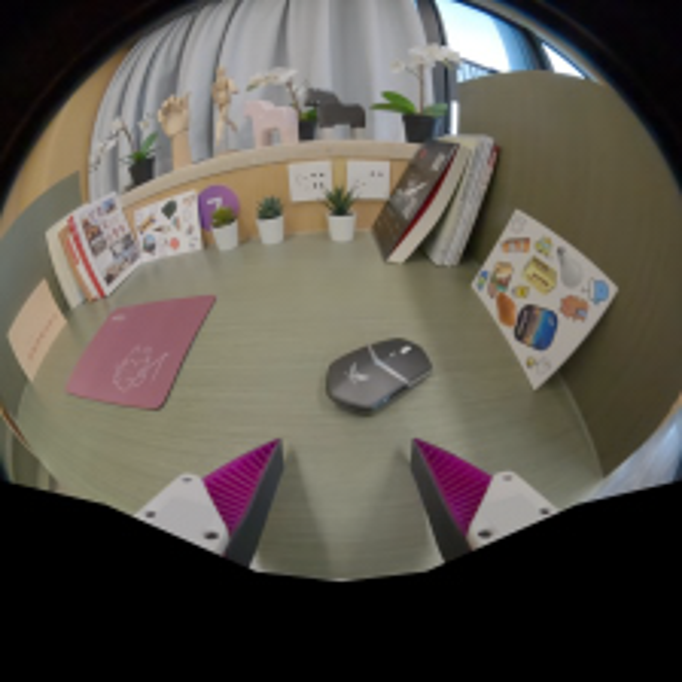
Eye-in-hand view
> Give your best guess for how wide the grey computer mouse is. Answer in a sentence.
To fit around the grey computer mouse, the fingers should spread 2.1 inches.
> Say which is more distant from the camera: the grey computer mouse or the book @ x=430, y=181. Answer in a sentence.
Between the grey computer mouse and the book @ x=430, y=181, the greater distance from the camera belongs to the book.
